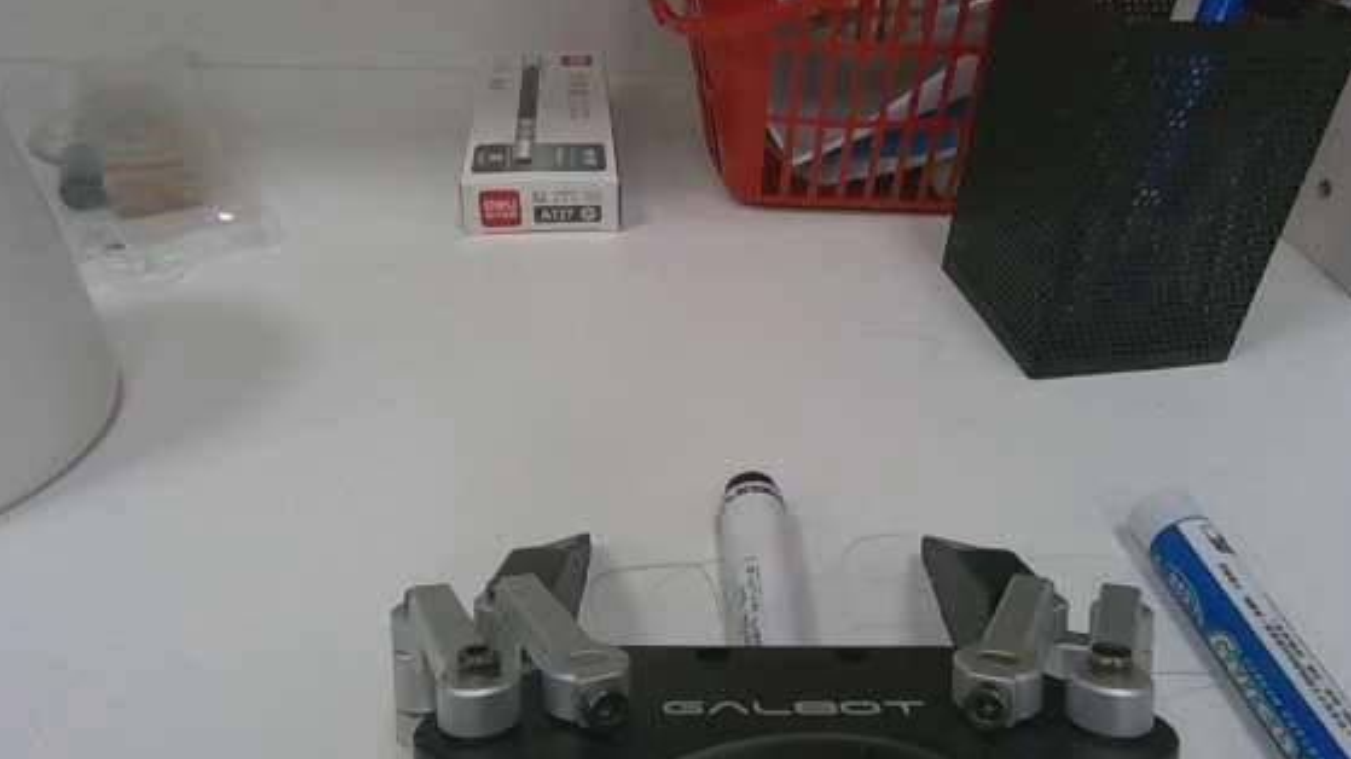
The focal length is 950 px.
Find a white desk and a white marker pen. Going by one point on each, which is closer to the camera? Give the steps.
White desk: pixel (433, 412), depth: about 26.7 cm
White marker pen: pixel (760, 566), depth: about 20.9 cm
Compare the depths: 20.9 < 26.7
Closer to the camera: white marker pen
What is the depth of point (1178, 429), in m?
0.276
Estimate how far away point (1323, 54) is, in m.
0.247
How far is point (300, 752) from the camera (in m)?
0.180
